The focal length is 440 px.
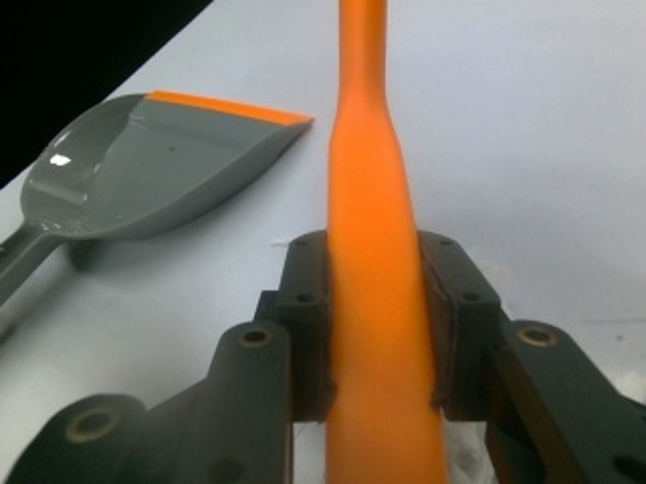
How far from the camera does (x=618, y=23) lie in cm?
24.0

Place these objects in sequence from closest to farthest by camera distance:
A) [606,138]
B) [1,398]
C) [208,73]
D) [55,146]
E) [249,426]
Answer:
[249,426] < [606,138] < [1,398] < [55,146] < [208,73]

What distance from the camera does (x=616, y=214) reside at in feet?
0.581

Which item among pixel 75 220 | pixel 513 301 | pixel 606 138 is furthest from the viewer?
pixel 75 220

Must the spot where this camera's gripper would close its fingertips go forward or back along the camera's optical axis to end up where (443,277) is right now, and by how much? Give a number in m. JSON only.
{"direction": "back", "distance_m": 0.029}

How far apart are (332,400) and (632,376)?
120 millimetres

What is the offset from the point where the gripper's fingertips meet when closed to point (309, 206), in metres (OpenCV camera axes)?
(-0.018, -0.026, 0.128)

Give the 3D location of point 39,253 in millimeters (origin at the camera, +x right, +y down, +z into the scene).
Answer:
(-160, 6, 250)

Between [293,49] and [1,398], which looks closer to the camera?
[1,398]

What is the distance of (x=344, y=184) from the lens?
3.81 inches

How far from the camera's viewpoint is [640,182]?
0.181 m

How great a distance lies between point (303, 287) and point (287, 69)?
0.287 metres

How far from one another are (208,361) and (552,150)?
19.0 cm

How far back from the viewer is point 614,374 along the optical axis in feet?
0.475

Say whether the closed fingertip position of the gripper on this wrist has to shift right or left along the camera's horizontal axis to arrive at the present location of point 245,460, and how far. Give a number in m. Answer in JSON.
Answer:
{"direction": "left", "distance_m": 0.020}

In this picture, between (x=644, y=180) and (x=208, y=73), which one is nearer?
(x=644, y=180)

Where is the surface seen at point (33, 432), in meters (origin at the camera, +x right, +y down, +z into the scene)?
(-0.141, 0.093, 0.215)

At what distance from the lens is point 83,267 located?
0.275 m

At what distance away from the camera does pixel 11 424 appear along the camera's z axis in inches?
8.75

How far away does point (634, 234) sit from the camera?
170 millimetres

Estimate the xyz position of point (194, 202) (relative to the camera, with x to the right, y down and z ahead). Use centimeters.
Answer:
(-7.2, -2.2, 24.9)

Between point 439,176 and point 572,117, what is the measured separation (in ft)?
0.233

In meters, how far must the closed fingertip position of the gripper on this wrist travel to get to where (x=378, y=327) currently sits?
0.030

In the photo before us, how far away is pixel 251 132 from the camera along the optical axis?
0.288m

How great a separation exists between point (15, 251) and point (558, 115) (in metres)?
0.301

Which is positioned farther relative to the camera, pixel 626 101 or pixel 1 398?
pixel 1 398

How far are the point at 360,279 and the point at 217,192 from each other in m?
0.181
